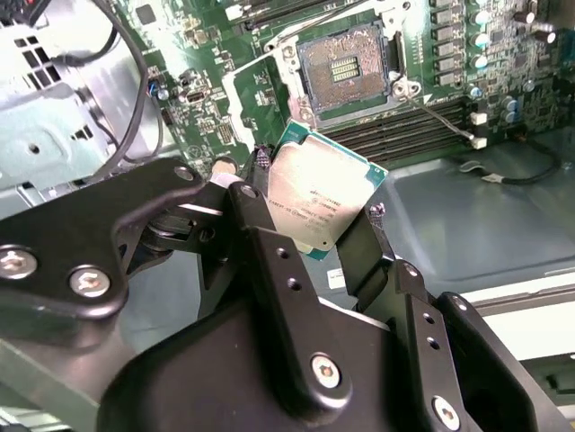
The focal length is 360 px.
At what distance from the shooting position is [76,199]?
0.255 ft

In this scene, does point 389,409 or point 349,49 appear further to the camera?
point 349,49

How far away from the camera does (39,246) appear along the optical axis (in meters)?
0.06

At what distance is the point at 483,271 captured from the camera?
0.648 ft

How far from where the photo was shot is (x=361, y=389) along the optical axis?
72 mm

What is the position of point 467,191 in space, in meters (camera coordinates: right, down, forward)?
(0.133, -0.016, 0.259)

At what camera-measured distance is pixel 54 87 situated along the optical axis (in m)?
0.20

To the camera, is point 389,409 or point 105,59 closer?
point 389,409

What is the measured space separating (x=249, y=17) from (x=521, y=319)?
241 mm

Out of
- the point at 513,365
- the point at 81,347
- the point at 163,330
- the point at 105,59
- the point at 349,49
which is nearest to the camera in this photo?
the point at 81,347

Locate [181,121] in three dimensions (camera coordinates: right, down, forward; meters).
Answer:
(-0.082, -0.072, 0.280)

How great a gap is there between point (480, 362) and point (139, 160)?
11.71 inches

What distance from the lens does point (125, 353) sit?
64 mm

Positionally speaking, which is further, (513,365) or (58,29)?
(58,29)

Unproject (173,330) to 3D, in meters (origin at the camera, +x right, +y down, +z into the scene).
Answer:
(-0.071, 0.074, 0.223)

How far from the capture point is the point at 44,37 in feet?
0.83

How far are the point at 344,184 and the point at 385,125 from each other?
15.1 centimetres

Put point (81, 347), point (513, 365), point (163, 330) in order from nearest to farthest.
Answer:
point (81, 347), point (513, 365), point (163, 330)

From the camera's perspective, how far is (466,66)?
25.3cm

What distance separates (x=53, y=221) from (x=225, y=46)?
8.46 inches

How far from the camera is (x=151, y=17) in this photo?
238 millimetres

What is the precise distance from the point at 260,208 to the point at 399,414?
6.4 cm

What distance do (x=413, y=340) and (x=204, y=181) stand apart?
0.244ft
